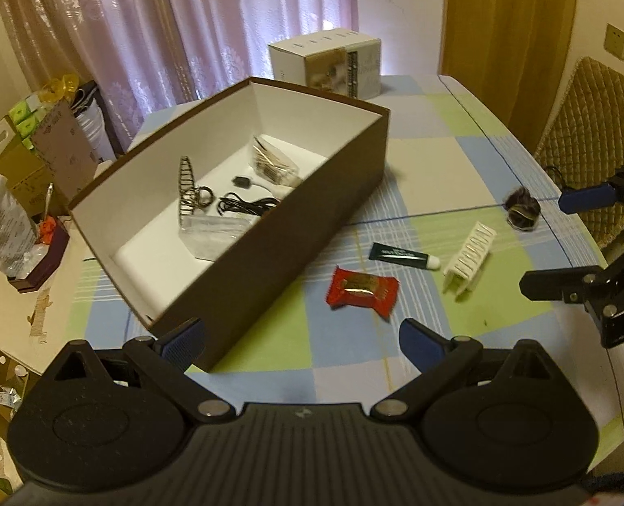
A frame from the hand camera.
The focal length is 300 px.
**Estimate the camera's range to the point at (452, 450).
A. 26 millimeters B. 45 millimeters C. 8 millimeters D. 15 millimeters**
B. 45 millimeters

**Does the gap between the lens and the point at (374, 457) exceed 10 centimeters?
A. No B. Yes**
A. No

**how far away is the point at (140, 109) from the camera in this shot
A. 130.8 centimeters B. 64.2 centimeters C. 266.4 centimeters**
A. 130.8 centimeters

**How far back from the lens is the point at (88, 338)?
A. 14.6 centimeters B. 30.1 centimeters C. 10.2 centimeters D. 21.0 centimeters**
B. 30.1 centimeters

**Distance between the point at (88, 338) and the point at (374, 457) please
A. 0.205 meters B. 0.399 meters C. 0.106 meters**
B. 0.399 meters

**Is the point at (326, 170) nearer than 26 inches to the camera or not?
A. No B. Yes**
B. Yes

